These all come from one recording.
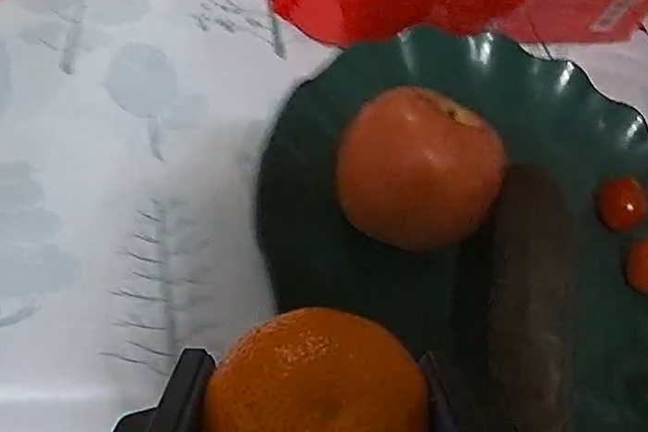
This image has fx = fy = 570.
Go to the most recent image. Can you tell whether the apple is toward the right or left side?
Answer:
Right.
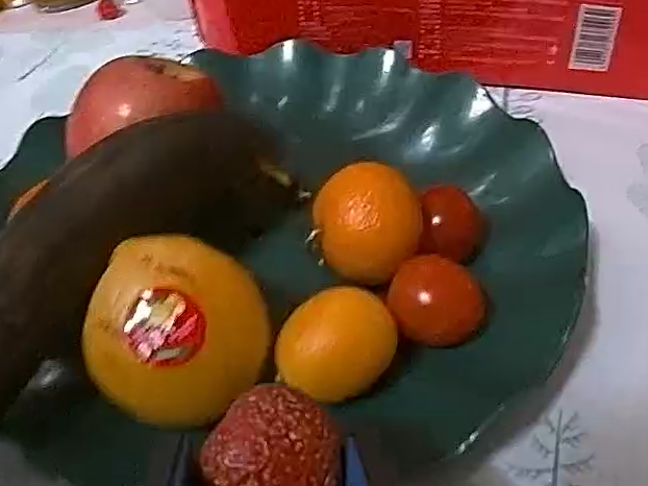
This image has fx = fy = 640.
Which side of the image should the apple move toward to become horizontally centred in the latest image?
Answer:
Right.
